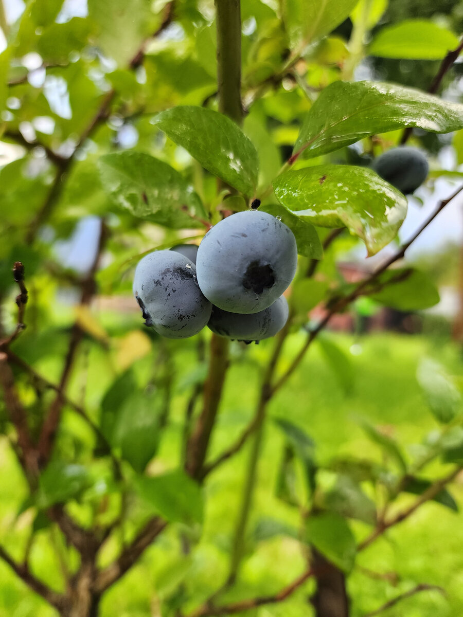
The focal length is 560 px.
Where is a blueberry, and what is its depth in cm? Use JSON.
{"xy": [246, 261], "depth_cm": 8.3}
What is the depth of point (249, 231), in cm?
8.2
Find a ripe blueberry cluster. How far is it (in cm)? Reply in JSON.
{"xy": [221, 280], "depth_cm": 8.4}
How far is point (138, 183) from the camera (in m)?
0.11
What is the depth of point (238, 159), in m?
0.09
